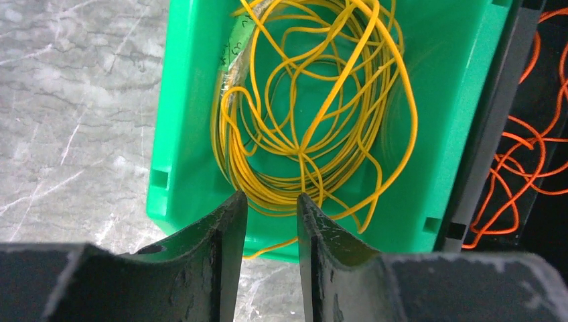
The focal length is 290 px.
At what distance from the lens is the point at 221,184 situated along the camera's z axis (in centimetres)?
17.6

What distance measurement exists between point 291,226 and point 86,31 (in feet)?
0.572

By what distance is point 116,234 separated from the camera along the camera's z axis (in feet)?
0.674

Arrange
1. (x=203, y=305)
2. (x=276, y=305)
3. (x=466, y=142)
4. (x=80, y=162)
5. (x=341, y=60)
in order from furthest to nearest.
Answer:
1. (x=276, y=305)
2. (x=80, y=162)
3. (x=341, y=60)
4. (x=466, y=142)
5. (x=203, y=305)

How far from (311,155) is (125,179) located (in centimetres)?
12.7

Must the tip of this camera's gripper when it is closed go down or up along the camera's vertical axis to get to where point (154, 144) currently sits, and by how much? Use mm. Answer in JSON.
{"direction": "up", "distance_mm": 24}

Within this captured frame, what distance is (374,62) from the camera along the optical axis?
6.67 inches

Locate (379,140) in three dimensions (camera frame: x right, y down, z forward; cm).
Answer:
(5.8, -1.3, 17.3)

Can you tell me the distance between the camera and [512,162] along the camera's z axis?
189 mm

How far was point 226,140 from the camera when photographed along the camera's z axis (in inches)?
5.61

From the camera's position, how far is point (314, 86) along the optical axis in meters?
0.180

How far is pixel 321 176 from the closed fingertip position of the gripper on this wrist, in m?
0.044

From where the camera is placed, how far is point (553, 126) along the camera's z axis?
17.1cm

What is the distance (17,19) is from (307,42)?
179 millimetres

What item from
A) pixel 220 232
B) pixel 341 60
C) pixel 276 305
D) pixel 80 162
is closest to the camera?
pixel 220 232

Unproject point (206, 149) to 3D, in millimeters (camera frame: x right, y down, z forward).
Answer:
(-38, -6, 145)

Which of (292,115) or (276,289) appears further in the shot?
(276,289)

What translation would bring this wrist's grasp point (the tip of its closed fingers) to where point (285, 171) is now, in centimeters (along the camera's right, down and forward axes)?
(0.7, -1.2, 3.6)

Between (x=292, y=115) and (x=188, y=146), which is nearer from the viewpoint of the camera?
(x=188, y=146)

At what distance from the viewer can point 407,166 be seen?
0.444 ft

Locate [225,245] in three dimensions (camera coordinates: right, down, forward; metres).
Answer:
(-0.018, 0.026, 0.091)

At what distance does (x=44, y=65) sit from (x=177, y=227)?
0.482 feet

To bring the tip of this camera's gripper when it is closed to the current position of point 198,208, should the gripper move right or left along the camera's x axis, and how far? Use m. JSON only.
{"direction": "left", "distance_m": 0.039}

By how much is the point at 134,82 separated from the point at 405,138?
166 millimetres

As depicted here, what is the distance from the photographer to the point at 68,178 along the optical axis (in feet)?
0.646

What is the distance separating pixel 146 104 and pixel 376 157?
0.490 feet

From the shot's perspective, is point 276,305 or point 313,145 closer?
point 313,145
